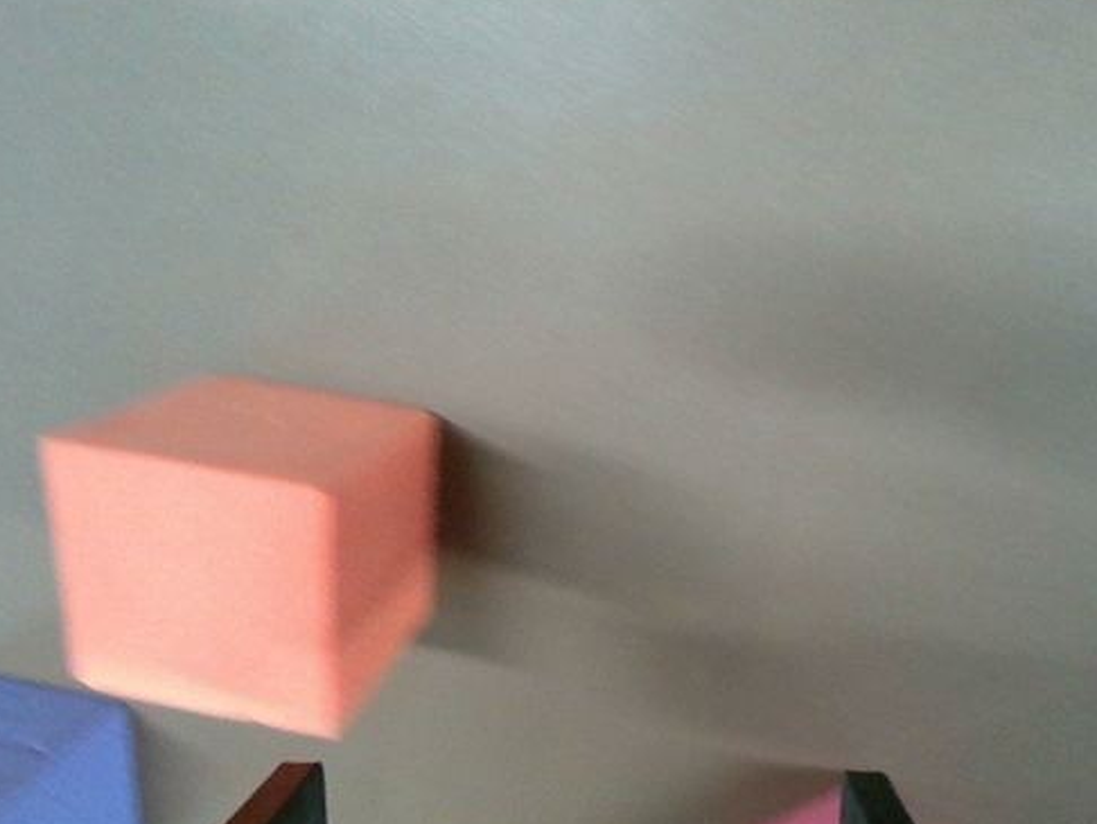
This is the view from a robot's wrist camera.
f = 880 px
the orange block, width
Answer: Measured across, the orange block comes to 3.5 in.
